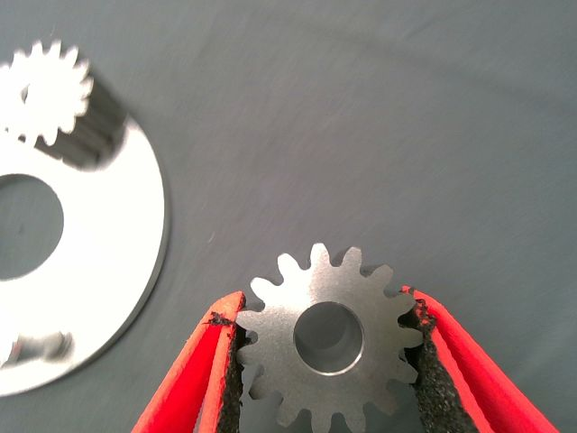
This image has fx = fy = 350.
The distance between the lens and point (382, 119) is 6.4 inches.
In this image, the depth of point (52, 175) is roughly 6.1 inches.
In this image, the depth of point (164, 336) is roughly 5.7 inches.
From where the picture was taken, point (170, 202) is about 6.2 inches away.
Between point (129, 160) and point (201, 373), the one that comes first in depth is point (201, 373).
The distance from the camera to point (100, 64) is 6.8 inches.
